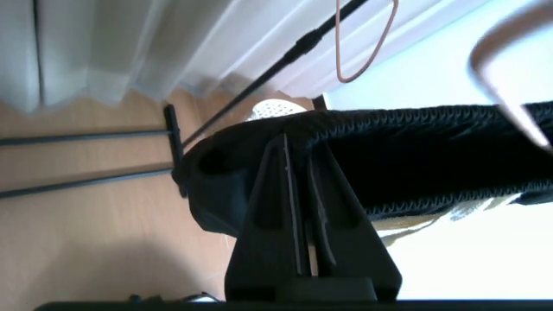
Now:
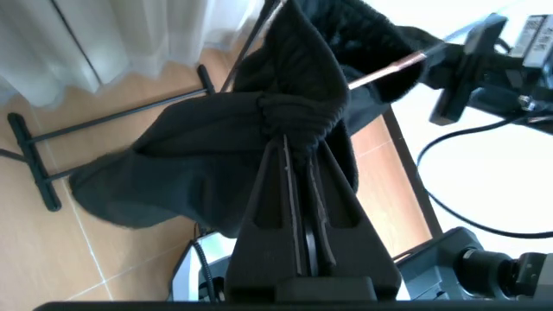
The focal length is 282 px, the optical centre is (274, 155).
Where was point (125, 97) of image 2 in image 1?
[69, 121]
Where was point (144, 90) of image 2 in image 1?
[96, 118]
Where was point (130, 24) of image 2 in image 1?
[108, 39]
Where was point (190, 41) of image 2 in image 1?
[167, 76]
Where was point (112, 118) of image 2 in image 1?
[44, 143]
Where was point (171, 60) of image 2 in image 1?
[136, 89]
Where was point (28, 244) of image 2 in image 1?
out of view
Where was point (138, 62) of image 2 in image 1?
[99, 85]
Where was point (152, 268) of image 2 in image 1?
out of view
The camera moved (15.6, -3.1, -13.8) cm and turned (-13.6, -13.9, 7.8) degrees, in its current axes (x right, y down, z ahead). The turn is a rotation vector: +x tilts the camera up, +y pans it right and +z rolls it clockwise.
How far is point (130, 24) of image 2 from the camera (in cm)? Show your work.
Same point in image 1: (108, 39)
Lens distortion: small
Without the rotation = (108, 39) rotated by (13.6, 13.9, -7.8) degrees = (158, -9)
Parallax in y = -9 - 24 = -33 px
Pixels from centre = -9 - 155 = -164 px
Depth = (focal length * move down - pixels from centre * move ahead) / parallax = (282 * (-3.1) - (-164) * (-13.8)) / (-33) = (-874.2 - 2263.2) / (-33) = -3137.4 / (-33) = 95.1 cm
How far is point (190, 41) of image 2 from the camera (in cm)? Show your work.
Same point in image 1: (167, 76)
Lens distortion: small
Without the rotation = (167, 76) rotated by (13.6, 13.9, -7.8) degrees = (220, 17)
Parallax in x = 220 - 190 = 30 px
Pixels from centre = 220 - 274 = -54 px
Depth = (focal length * move right - pixels from centre * move ahead) / parallax = (282 * 15.6 - (-54) * (-13.8)) / 30 = (4399.2 - 745.2) / 30 = 3654 / 30 = 121.8 cm
